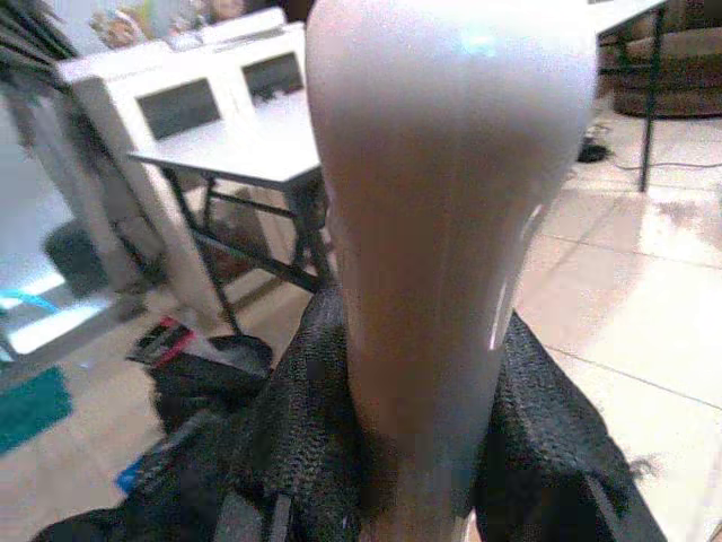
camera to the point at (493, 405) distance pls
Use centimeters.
6.2
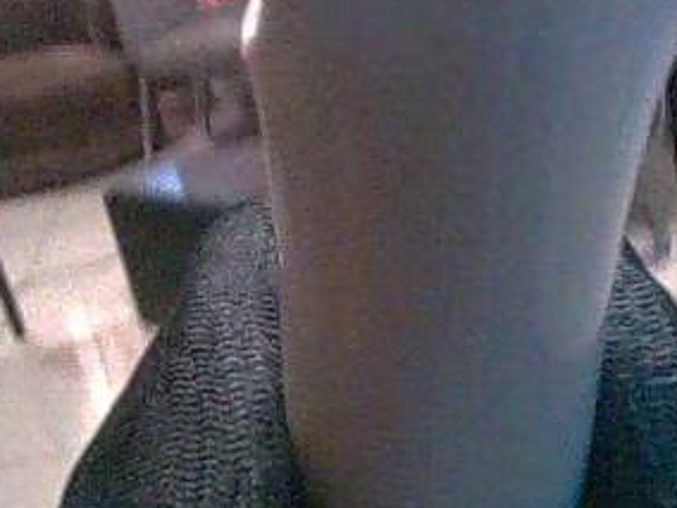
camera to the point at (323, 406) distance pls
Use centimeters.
6.1
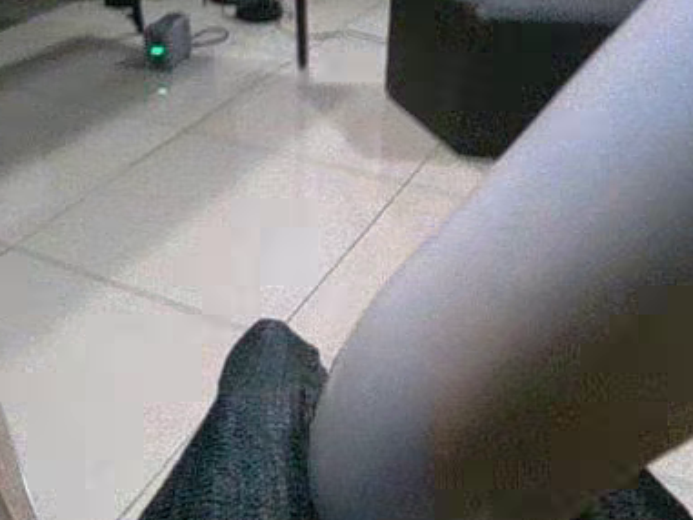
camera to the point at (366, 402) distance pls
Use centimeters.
6.0
